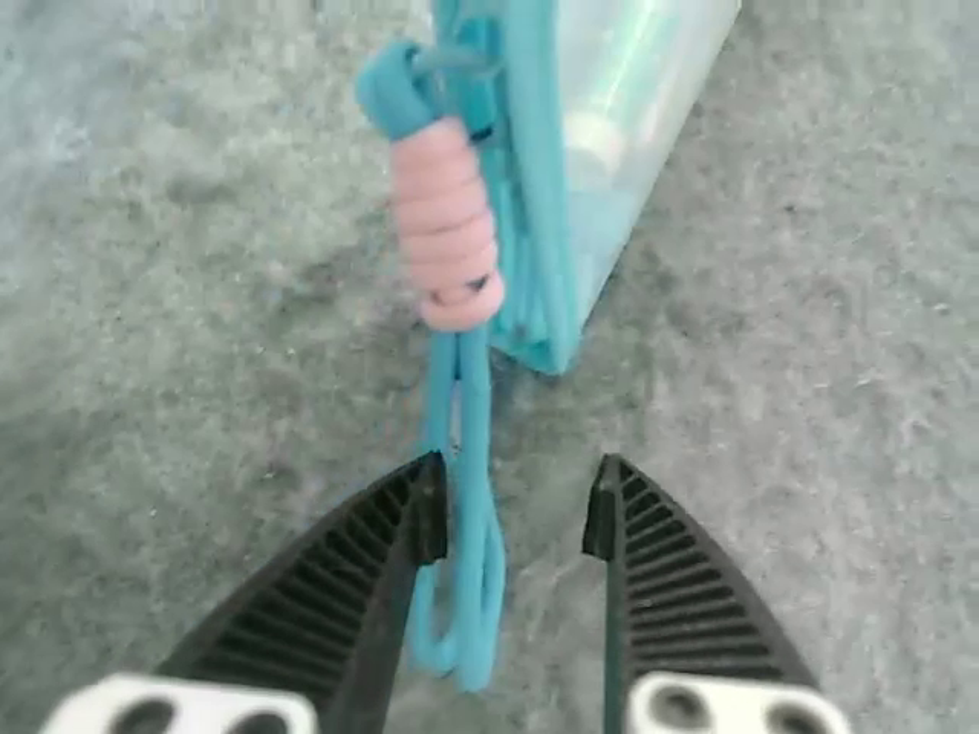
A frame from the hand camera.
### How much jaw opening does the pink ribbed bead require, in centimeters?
Approx. 1.6 cm.

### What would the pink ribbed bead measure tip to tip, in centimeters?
Approx. 3.5 cm.

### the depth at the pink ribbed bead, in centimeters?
Approx. 11.5 cm.

